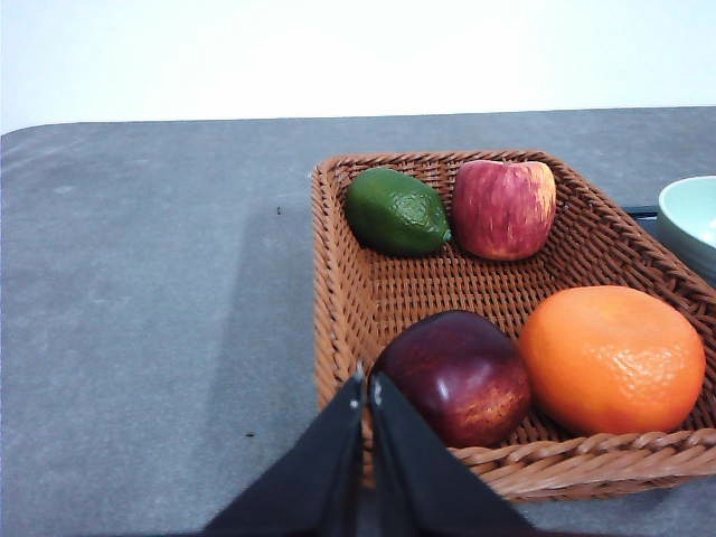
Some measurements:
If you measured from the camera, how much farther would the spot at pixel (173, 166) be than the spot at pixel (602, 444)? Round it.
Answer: ~38 centimeters
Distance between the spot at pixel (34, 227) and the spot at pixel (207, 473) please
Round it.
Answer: ~31 centimeters
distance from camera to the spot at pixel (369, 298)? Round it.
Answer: ~32 centimeters
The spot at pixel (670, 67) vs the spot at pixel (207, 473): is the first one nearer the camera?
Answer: no
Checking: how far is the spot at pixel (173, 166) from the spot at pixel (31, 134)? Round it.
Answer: ~23 centimeters
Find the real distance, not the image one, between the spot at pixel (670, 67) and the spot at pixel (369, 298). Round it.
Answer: ~66 centimeters
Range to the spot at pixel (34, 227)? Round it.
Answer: ~43 centimeters
